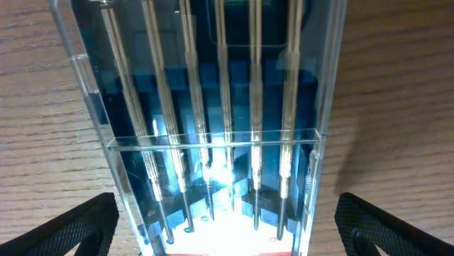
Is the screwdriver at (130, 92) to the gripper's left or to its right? left
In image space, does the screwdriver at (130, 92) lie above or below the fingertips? above
